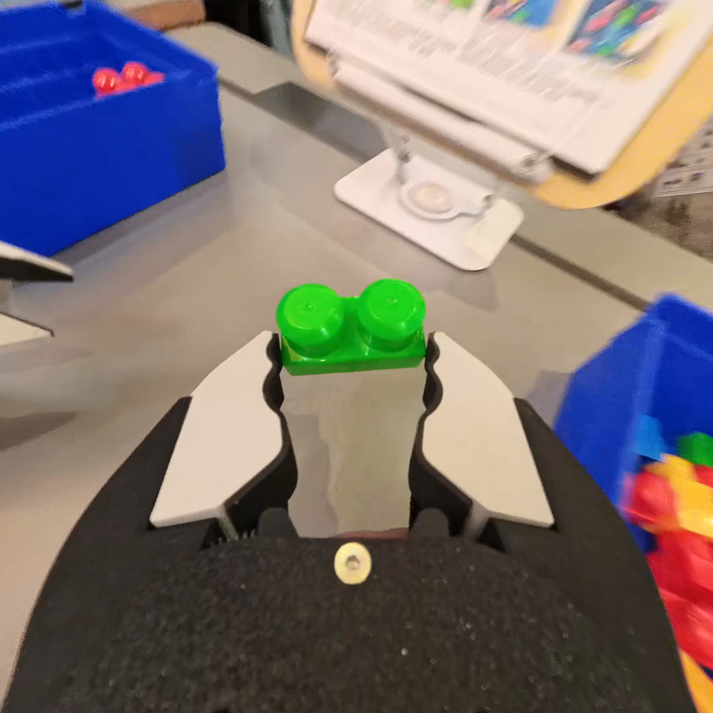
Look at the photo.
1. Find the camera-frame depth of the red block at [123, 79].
32.4 centimeters.
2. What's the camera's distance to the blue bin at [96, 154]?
26.7 centimeters.
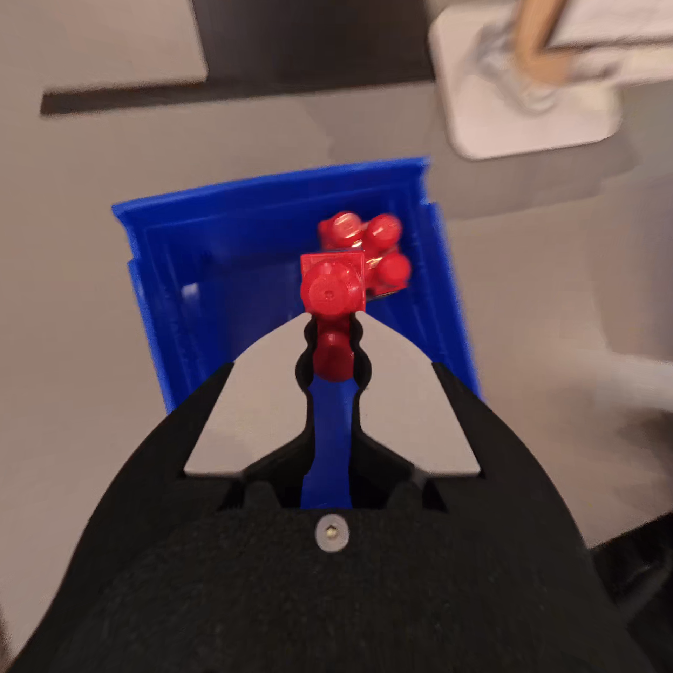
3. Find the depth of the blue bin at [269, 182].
18.7 centimeters.
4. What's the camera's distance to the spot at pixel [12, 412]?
24.5 centimeters.
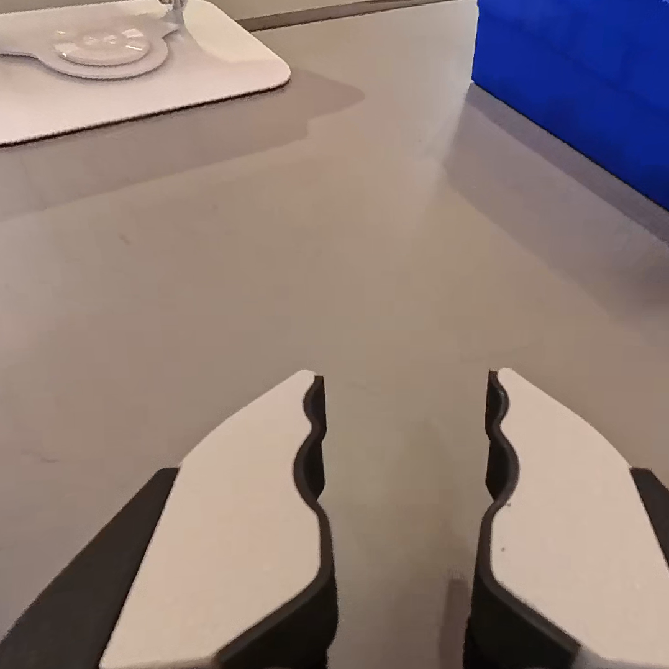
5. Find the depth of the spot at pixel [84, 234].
29.9 centimeters.
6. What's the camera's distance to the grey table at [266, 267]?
28.5 centimeters.
